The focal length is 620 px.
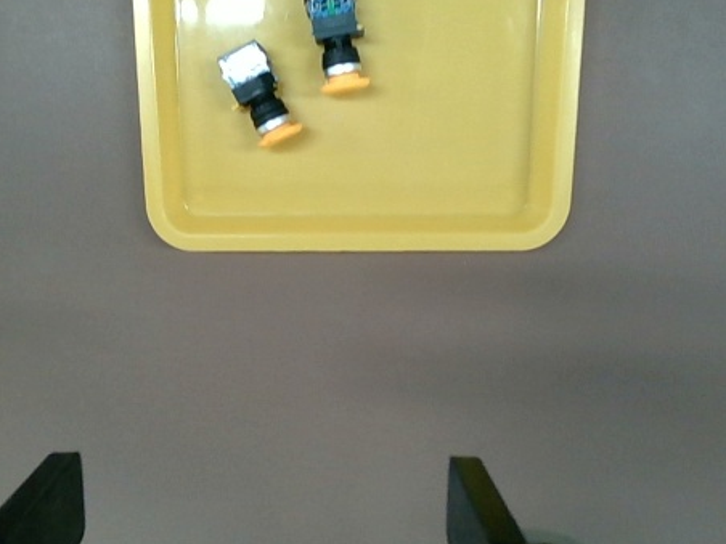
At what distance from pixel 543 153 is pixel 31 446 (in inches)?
20.57

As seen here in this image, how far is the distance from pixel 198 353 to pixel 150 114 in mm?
209

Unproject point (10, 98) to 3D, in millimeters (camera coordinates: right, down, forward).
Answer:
(-290, -143, 482)

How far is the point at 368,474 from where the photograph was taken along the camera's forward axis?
1.885 ft

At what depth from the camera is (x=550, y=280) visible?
53.4 centimetres

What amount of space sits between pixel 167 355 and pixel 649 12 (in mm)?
481

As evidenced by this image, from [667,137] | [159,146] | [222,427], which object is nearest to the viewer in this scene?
[159,146]

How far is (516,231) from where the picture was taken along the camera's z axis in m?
0.51

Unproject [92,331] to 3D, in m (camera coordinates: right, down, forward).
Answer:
(-0.239, 0.053, 0.534)

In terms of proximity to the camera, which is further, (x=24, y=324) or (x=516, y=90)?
(x=24, y=324)

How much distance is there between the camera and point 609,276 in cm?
53.5

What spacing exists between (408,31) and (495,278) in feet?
0.70

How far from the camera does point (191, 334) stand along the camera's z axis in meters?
0.54

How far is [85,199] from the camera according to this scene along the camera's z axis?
50.5 cm

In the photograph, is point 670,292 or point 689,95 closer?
point 689,95

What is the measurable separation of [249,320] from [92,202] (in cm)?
16.6

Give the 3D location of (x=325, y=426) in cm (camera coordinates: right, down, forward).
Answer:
(-3.5, 13.8, 56.2)

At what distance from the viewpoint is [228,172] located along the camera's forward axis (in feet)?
1.65

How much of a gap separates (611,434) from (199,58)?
1.562 feet

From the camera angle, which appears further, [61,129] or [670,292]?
[670,292]

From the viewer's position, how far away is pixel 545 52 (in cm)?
48.4

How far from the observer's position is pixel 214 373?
0.55 meters

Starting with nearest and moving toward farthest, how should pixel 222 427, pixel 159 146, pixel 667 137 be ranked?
pixel 159 146 → pixel 667 137 → pixel 222 427
